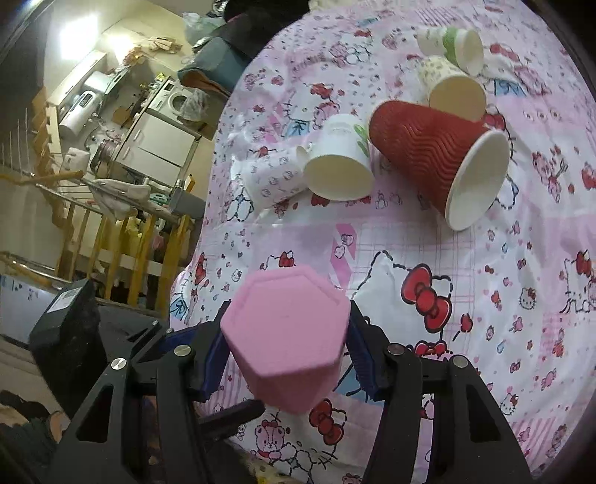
Q1. Give me the depth of the spot at pixel 260,262. In inches, please. Leave out the unit.
A1. 11.7

Q2. How far back from the lens is the spot at pixel 404,143 in inches? Leave out the unit.
A2. 5.9

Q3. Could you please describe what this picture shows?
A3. A black gripper holds a pink object above a table covered with a cartoon-patterned cloth, with several paper cups lying on it and a cluttered room in the background.

Q4. Could you estimate how far the pink faceted cup at 287,335 is from the camera in inches? Leave out the unit.
A4. 3.5

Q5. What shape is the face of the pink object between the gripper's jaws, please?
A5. Roughly a hexagon with rounded corners.

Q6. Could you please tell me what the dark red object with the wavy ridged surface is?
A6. It is a disposable cup lying on its side.

